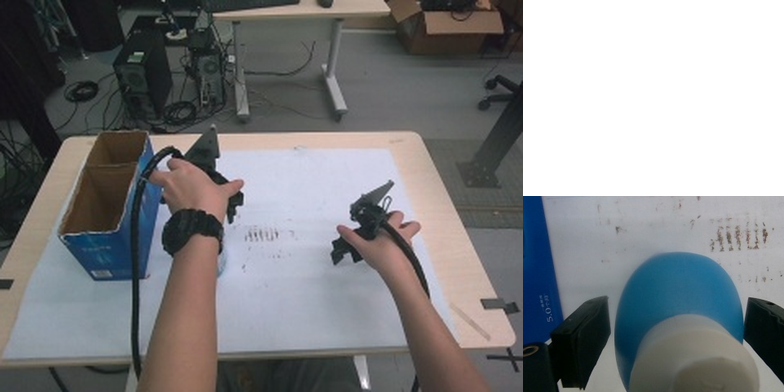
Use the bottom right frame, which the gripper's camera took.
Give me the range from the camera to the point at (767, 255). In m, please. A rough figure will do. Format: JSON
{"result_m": 0.22}

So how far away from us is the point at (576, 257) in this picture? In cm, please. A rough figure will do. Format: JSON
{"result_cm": 22}

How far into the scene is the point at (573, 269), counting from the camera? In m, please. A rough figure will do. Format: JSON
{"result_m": 0.22}

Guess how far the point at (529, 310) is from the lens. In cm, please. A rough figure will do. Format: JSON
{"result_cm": 17}

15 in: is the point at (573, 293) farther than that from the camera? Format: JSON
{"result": false}

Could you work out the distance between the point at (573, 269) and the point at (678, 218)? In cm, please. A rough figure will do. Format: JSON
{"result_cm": 14}

